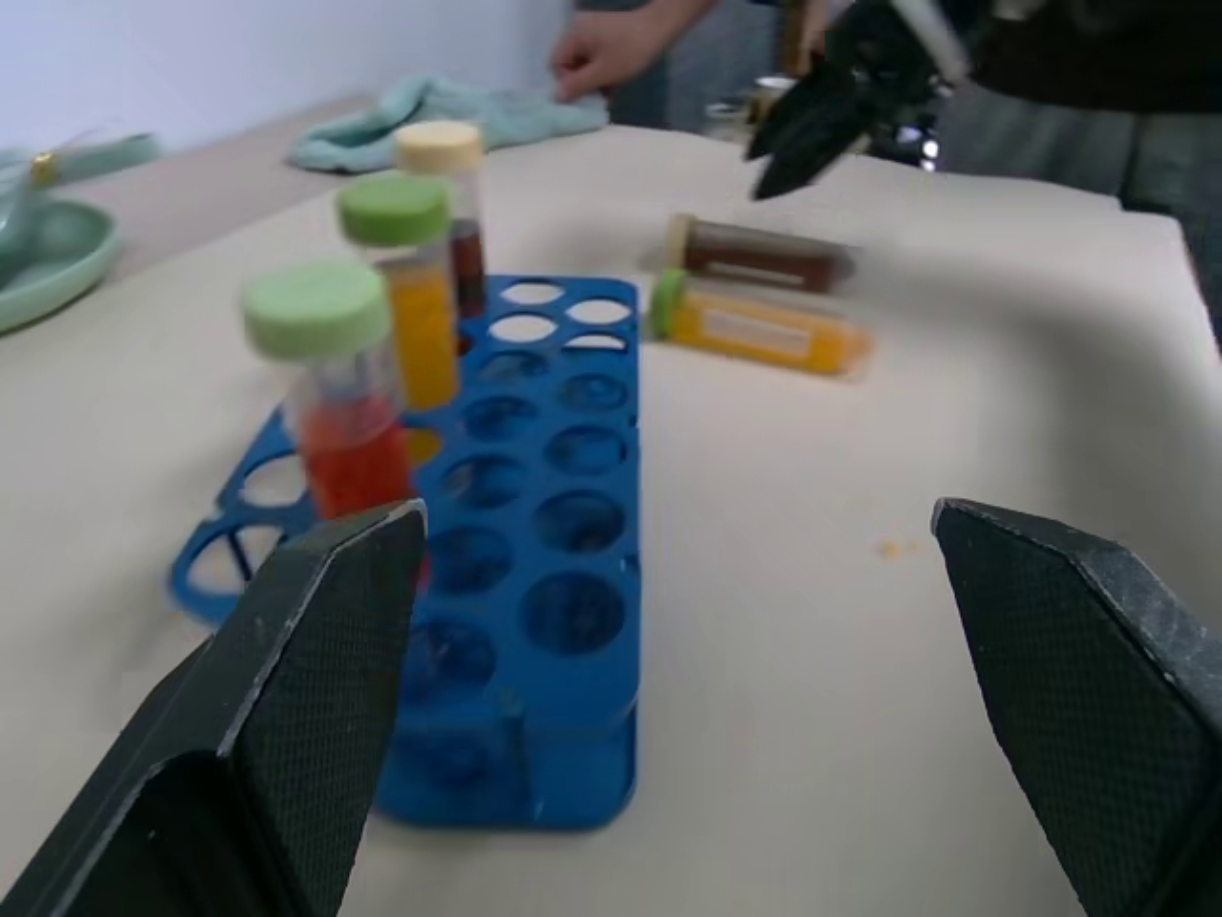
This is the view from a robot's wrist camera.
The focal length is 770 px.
> the dark brown tube @ 707,249 vs the green cap @ 325,310, which is further away
Answer in a sentence.
Of the dark brown tube @ 707,249 and the green cap @ 325,310, the one with the larger depth is the dark brown tube.
> Width across the green cap @ 325,310, please. Give it in cm. Tell me briefly.
The green cap @ 325,310 is approximately 3.1 cm in width.
